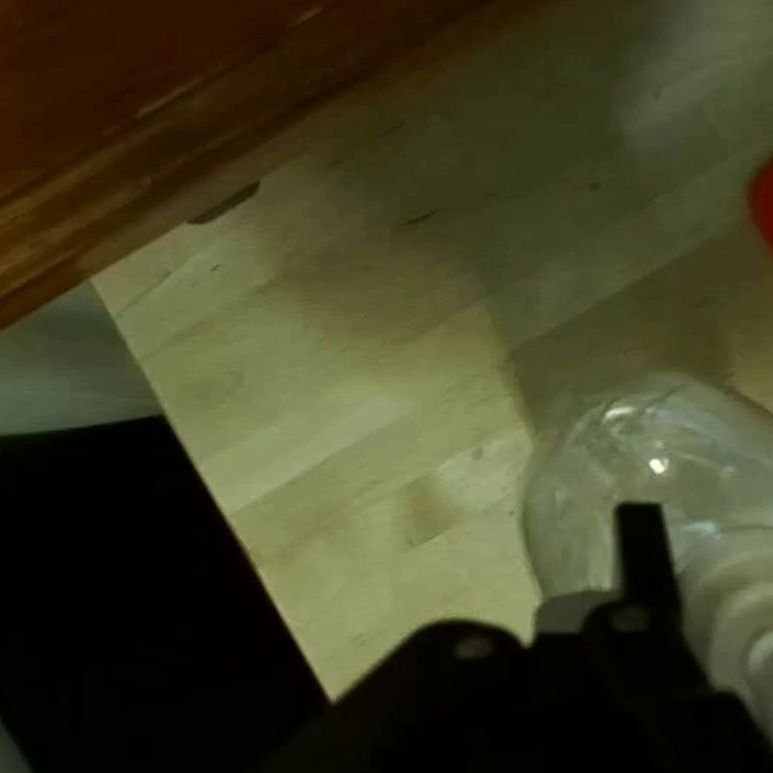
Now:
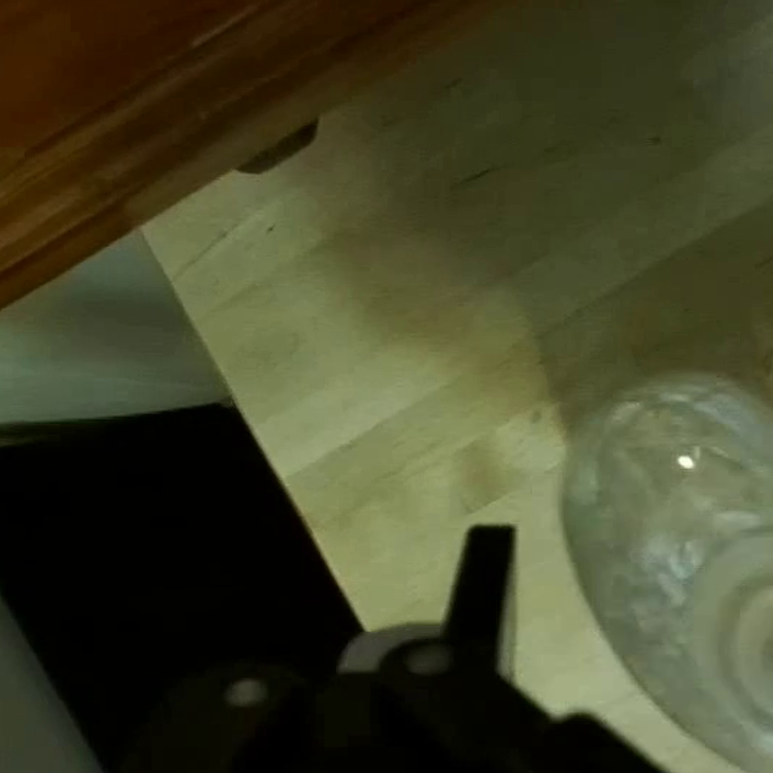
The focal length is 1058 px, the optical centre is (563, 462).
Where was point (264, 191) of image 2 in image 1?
[210, 232]
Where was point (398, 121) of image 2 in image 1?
[342, 164]
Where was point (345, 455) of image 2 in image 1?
[289, 491]
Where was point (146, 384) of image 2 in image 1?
[88, 398]
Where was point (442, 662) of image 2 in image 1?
on the gripper
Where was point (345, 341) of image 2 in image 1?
[289, 378]
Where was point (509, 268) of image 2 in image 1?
[452, 309]
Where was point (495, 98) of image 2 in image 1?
[437, 143]
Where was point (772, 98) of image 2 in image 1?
[705, 148]
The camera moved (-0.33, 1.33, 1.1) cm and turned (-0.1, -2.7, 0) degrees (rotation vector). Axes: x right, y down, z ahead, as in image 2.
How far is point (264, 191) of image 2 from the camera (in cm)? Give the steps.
Same point in image 1: (210, 232)
Lens distortion: small
Without the rotation = (210, 232) rotated by (0.1, 2.7, 0) degrees = (264, 233)
Shift in y = 233 − 191 = 42 px
Pixels from centre = 233 − 462 = -229 px
Depth = (focal length × move down − pixels from centre × move ahead) ÷ shift = (1058 × 1.33 − (-229) × 1.1) ÷ 42 = (1407.14 − (-251.9)) ÷ 42 = 1659.04 ÷ 42 = 39.5 cm
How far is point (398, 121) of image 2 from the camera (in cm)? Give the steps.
Same point in image 1: (342, 164)
Lens distortion: small
Without the rotation = (342, 164) rotated by (0.1, 2.7, 0) degrees = (393, 165)
Shift in y = 165 − 121 = 44 px
Pixels from centre = 165 − 462 = -297 px
Depth = (focal length × move down − pixels from centre × move ahead) ÷ shift = (1058 × 1.33 − (-297) × 1.1) ÷ 44 = (1407.14 − (-326.7)) ÷ 44 = 1733.84 ÷ 44 = 39.4 cm
